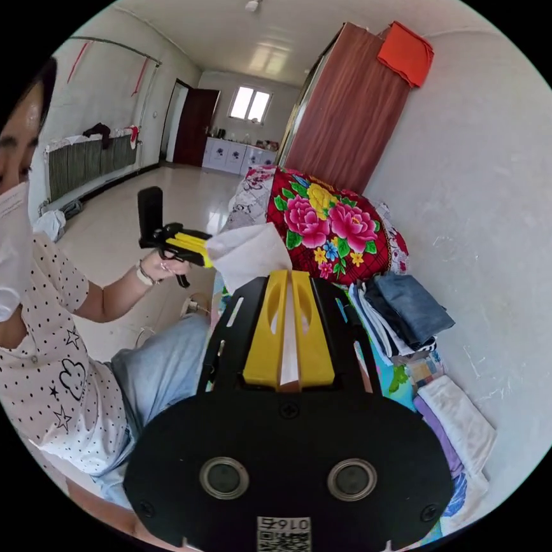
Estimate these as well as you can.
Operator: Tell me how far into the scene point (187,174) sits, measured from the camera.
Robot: 14.0 ft
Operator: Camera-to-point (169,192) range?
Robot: 10.4 ft
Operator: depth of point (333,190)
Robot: 4.2 ft
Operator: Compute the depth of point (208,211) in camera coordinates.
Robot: 9.6 ft
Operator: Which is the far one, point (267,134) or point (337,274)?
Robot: point (267,134)
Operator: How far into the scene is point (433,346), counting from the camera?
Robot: 2.4 ft
